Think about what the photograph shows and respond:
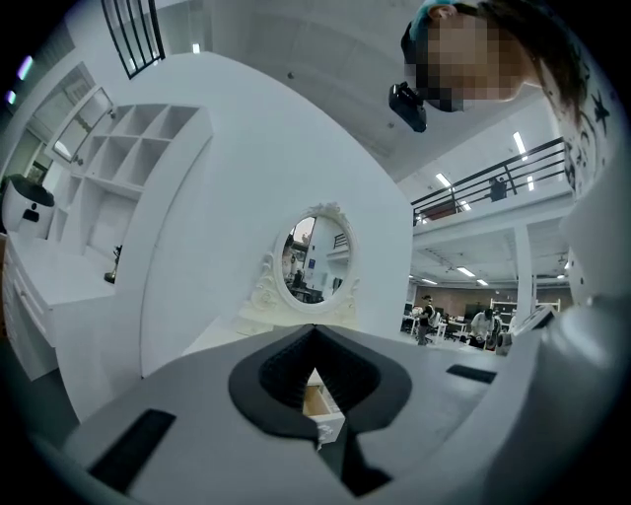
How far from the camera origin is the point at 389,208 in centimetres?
120.6

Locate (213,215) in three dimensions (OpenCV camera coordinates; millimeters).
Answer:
(-591, -220, 764)

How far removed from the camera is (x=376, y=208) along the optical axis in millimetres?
1144

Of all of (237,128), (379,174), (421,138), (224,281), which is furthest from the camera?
(421,138)

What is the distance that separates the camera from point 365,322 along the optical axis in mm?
1002

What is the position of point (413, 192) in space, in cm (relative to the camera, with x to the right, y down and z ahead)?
(378.5, -229.8, 485.1)

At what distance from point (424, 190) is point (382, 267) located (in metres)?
5.673

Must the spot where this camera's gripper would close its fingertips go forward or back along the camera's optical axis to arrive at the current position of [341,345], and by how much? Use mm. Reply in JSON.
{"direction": "back", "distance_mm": 40}

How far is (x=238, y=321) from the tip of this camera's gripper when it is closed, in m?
0.674

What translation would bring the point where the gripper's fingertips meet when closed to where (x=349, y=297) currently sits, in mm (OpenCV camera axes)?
(221, 237, 824)

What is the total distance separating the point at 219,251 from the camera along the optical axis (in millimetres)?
760

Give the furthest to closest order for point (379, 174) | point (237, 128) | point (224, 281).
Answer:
point (379, 174) > point (237, 128) > point (224, 281)

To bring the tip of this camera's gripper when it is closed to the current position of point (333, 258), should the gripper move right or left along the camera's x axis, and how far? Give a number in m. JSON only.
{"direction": "right", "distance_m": 0.120}

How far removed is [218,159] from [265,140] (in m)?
0.362

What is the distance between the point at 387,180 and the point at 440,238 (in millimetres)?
2557

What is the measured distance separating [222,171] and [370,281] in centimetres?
126.7

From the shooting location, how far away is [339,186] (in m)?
1.050

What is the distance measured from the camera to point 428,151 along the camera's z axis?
319.5cm

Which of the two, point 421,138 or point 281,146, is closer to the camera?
point 281,146

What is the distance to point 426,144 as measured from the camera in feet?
10.429

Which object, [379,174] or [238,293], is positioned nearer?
[238,293]

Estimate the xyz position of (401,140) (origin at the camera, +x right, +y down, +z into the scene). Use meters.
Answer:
(2.845, -3.667, 3.759)

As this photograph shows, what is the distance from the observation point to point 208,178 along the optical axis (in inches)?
30.16

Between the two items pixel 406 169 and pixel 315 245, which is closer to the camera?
pixel 315 245

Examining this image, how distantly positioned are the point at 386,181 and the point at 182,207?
1615 mm

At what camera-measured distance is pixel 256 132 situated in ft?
2.918

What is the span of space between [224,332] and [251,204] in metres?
0.709
